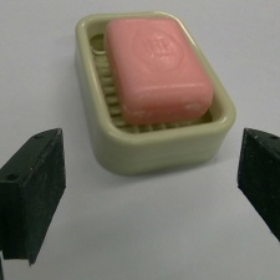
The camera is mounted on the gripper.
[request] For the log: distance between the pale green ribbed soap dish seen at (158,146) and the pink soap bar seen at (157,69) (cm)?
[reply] 4.5 centimetres.
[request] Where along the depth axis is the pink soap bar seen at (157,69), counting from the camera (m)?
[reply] 0.156 metres.
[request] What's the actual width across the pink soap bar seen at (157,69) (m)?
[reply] 0.053 metres.
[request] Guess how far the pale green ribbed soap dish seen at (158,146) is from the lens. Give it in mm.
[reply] 149 millimetres.
